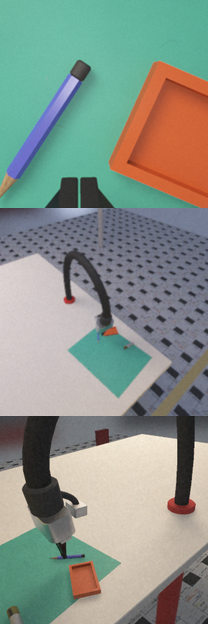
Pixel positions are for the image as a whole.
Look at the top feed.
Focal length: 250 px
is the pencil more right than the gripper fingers No.
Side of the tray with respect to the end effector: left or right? Right.
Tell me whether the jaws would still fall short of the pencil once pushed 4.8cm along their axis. No.
